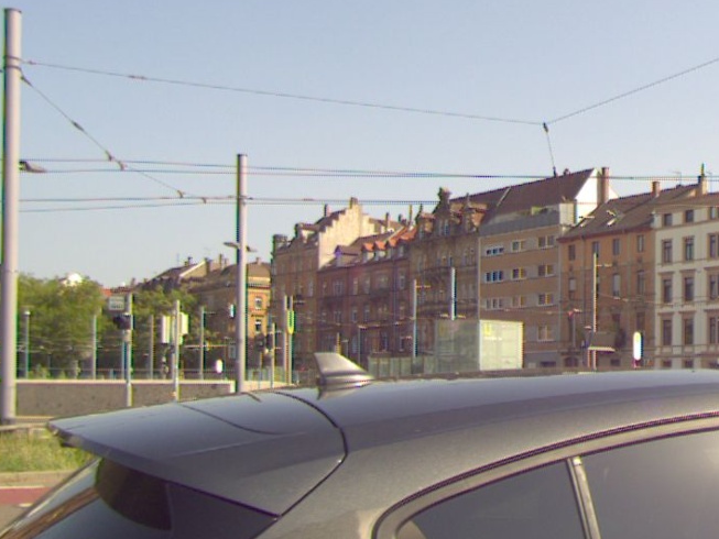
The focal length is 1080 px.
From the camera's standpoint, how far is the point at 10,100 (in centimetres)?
1945

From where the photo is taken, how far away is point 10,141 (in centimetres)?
1952

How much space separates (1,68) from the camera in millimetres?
19448

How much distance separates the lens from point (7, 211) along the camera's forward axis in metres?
19.4

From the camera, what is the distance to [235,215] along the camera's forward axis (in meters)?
30.5

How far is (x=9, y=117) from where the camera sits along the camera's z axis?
19.6 metres

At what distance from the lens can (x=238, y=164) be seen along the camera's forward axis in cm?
3060

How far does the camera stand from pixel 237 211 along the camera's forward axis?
100ft

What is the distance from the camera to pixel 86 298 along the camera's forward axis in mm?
29323
